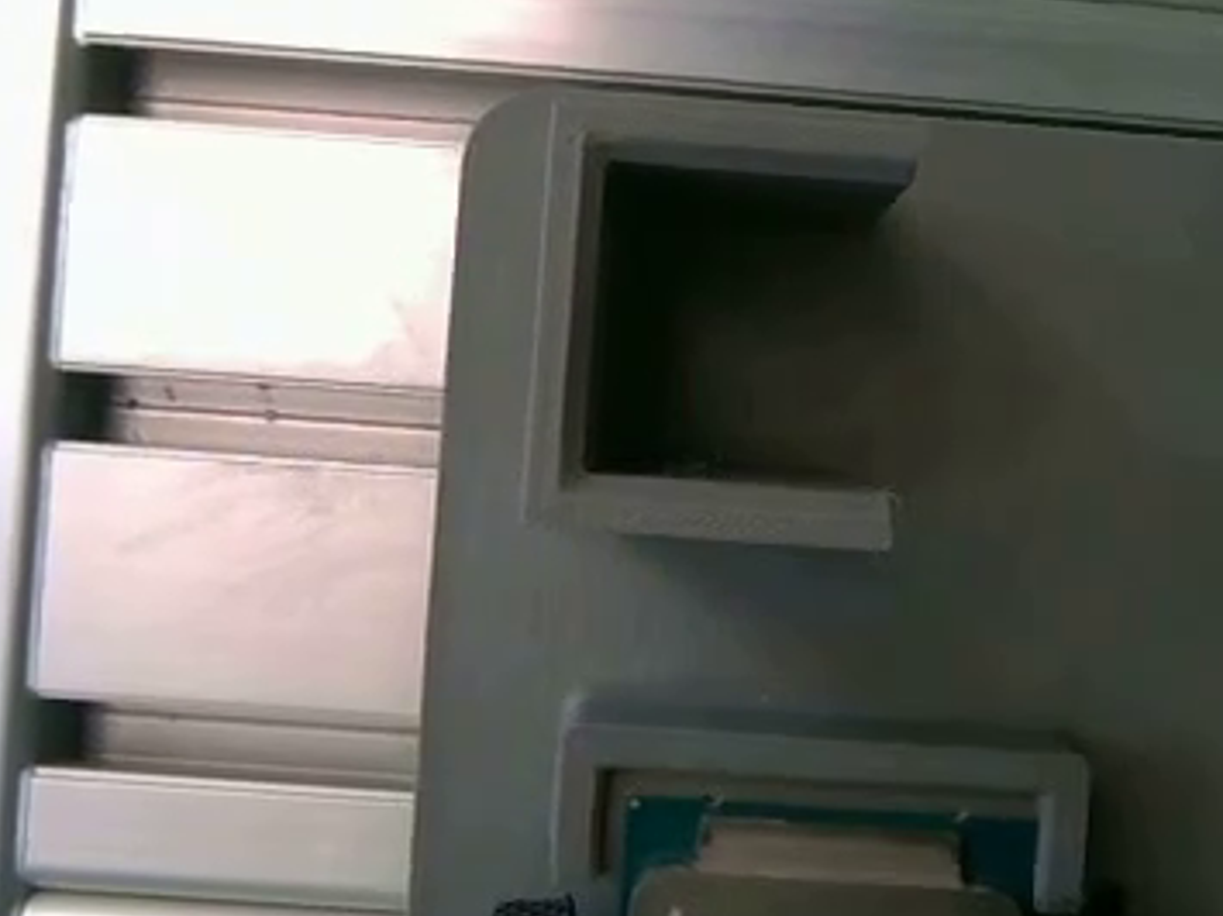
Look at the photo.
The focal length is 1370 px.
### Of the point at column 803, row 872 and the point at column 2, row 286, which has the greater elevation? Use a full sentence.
The one that's higher is the point at column 803, row 872.

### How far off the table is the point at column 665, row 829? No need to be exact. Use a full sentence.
Relative to the table, the height of the point at column 665, row 829 is 2cm.

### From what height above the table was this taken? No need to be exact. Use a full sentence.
The camera is 17cm above the table.

